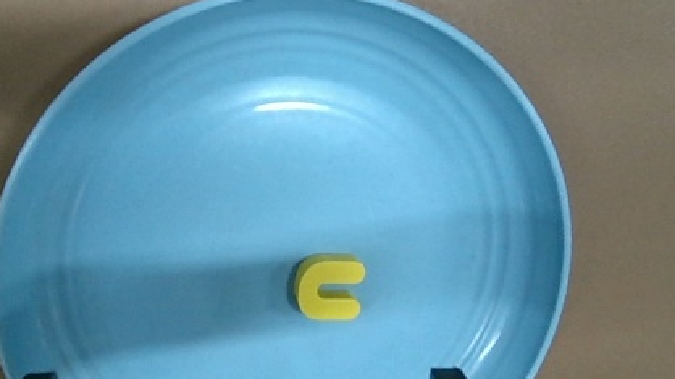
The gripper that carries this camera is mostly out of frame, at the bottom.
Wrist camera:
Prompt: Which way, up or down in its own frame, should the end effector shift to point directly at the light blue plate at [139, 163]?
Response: It's up in the gripper's frame.

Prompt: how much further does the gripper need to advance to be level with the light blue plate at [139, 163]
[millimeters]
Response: About 51 millimeters.

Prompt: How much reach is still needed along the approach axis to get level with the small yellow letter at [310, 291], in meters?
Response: Around 0.060 meters to go.

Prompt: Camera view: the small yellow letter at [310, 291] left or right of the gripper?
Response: Right!

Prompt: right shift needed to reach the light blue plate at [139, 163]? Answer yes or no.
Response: no

